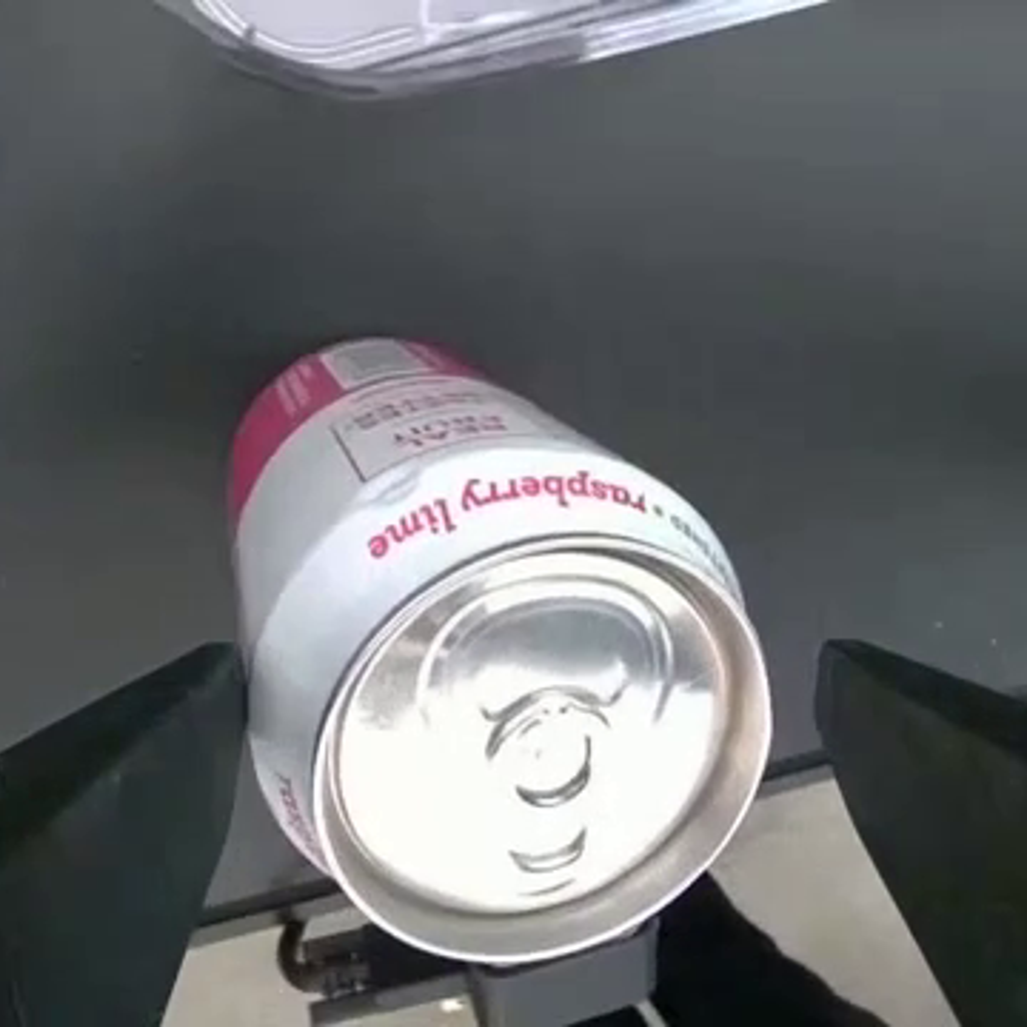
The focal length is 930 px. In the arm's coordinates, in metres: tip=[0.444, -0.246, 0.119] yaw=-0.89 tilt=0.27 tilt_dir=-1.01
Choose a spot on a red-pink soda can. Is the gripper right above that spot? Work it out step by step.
Red-pink soda can: pixel (497, 711)
Going straight down, the gripper lands at: (533, 684)
Gap right in the image ≈ -0.006 m
Gap up in the image ≈ -0.001 m
Image right, in the arm's axes = (cos(yaw), sin(yaw)) = (cos(-0.89), sin(-0.89)) = (0.629, -0.777)
Image up, in the arm's axes = (-sin(yaw), cos(yaw)) = (0.777, 0.629)
Move = gap right × image right + gap up × image up = -0.006 × (0.629, -0.777) + (-0.001) × (0.777, 0.629) = (-0.005, 0.004) m
New position = tip + move = (0.444, -0.246) + (-0.005, 0.004) = (0.439, -0.242) m
Distance to move = √((-0.005)² + 0.004²) = 0.006 m
Lined up (within 0.02 m)? 0.006 < 0.02, so yes
